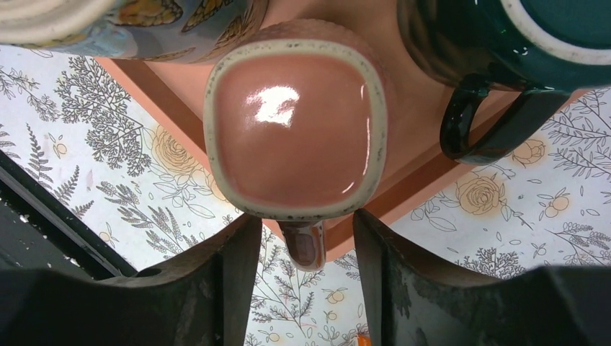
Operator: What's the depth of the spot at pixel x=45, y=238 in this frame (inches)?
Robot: approx. 9.8 in
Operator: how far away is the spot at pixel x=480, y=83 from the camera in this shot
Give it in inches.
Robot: approx. 5.0 in
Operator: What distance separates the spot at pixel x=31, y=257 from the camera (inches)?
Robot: approx. 10.1 in
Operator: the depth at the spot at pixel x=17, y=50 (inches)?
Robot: approx. 8.0 in
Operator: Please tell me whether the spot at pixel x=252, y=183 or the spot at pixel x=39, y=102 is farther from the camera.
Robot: the spot at pixel x=39, y=102
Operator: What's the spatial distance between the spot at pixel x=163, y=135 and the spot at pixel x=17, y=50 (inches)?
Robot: approx. 4.3 in
